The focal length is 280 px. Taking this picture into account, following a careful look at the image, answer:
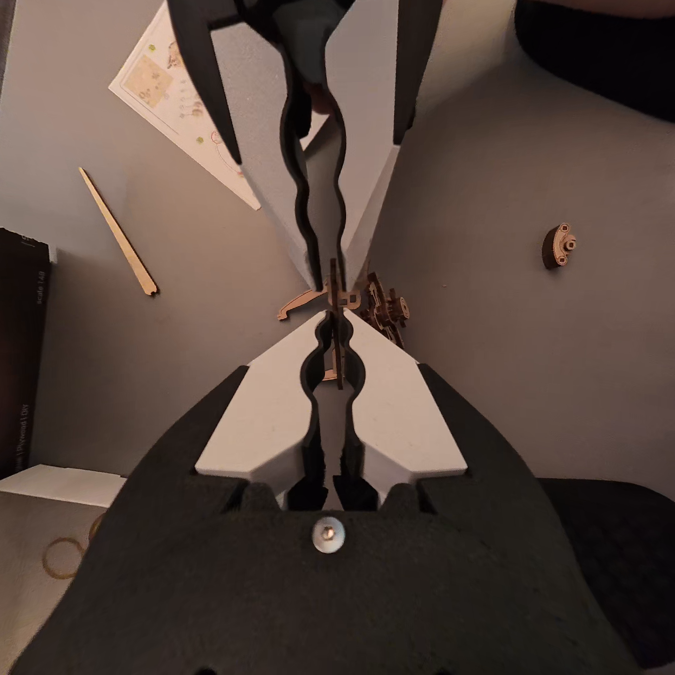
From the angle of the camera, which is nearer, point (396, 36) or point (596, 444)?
point (396, 36)

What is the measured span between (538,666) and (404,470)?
32 mm

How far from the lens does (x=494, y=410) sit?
0.218 metres

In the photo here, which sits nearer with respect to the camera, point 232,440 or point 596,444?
point 232,440

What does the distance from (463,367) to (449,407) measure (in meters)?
0.152

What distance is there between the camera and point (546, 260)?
8.57 inches

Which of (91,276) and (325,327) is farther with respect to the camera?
(91,276)

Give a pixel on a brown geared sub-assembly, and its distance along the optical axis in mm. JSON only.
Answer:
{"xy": [383, 310], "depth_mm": 156}

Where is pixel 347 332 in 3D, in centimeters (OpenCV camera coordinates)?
(0.4, -0.2, 11.9)

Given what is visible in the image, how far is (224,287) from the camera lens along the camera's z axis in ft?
0.692

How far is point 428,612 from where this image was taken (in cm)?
4.2

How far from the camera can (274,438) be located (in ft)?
0.234

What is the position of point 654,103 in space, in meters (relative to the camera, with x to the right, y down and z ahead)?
(0.243, -0.179, 0.217)

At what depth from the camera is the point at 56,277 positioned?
20.6cm

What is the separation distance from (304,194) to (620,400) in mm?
278

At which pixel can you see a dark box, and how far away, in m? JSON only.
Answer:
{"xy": [21, 347], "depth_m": 0.190}

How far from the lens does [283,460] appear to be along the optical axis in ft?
0.221

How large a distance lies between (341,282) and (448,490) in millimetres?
102

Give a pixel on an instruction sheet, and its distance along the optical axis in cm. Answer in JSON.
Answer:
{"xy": [175, 95], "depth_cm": 20.9}

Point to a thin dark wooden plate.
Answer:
[338,350]

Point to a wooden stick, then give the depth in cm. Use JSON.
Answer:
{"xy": [116, 233], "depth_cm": 20.5}

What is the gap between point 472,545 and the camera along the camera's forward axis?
1.91 inches
